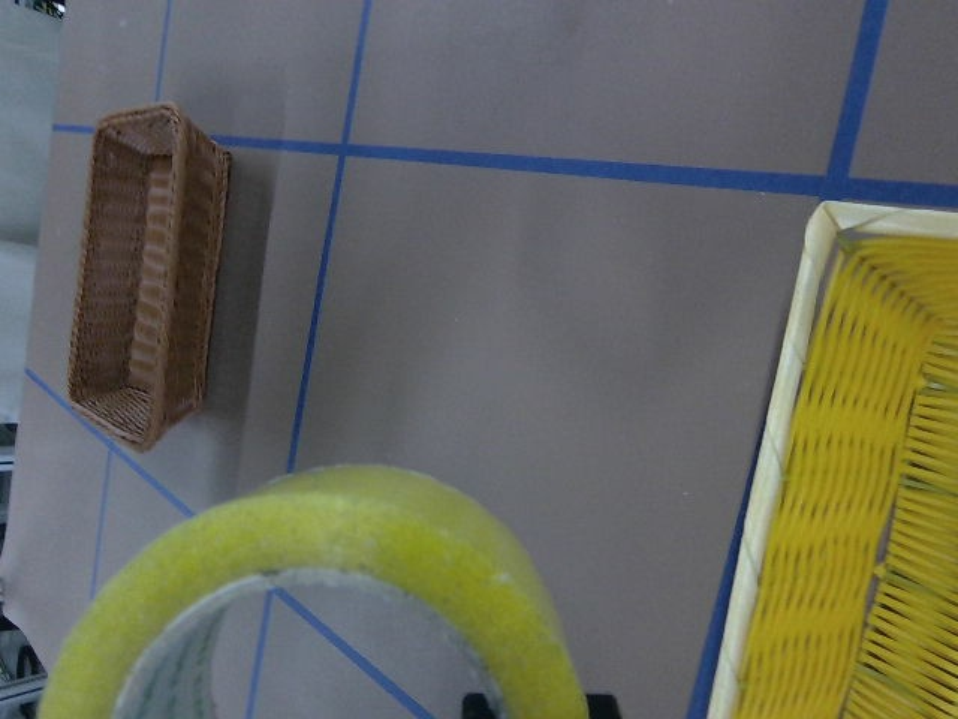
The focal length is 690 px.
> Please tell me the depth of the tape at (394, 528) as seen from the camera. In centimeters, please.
10.8 centimeters.
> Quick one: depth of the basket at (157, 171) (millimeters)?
759 millimeters.
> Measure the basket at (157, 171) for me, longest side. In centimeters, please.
32.7 centimeters.
